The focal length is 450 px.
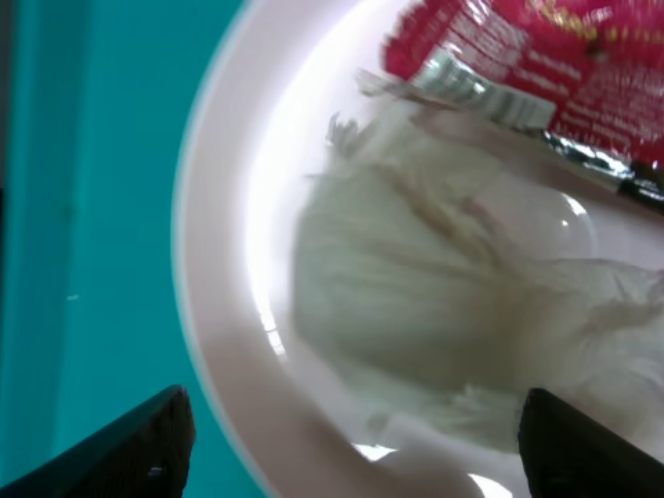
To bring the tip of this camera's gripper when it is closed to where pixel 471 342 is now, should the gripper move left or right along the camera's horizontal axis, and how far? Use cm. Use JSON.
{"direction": "right", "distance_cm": 3.3}

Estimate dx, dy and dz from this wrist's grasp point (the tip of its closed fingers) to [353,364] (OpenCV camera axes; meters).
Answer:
(0.002, -0.001, 0.036)

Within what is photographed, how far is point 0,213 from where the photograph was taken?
0.549ft

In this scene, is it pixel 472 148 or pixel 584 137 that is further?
pixel 472 148

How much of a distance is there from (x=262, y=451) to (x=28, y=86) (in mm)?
144

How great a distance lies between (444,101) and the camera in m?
0.12

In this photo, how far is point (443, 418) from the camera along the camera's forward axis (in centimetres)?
12.3

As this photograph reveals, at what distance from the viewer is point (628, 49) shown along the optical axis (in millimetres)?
93

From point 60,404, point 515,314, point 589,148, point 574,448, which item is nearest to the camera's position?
point 574,448

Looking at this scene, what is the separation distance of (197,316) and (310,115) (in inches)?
2.67

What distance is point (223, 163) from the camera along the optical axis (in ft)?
0.44

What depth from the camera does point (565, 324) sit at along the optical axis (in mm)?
110

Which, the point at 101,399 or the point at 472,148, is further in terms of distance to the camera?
the point at 101,399

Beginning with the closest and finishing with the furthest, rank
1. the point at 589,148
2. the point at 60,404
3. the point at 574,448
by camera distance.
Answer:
the point at 574,448 → the point at 589,148 → the point at 60,404

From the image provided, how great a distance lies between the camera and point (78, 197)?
0.17 meters

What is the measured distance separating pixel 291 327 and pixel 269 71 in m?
0.07

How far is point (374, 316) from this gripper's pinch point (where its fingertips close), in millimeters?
37

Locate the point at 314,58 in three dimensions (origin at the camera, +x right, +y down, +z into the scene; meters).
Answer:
(-0.005, -0.053, 0.125)

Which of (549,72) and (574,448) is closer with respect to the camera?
(574,448)

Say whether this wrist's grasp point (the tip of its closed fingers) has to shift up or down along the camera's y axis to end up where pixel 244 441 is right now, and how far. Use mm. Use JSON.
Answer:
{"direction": "down", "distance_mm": 22}

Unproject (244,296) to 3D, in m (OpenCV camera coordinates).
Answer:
(-0.027, 0.015, 0.140)

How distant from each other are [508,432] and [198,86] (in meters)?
0.14

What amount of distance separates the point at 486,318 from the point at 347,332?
39 millimetres

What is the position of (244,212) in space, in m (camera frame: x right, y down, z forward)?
(-0.026, -0.011, 0.137)

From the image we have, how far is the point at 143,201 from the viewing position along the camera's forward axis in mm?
160

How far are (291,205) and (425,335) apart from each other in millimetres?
54

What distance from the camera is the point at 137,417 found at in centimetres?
7.9
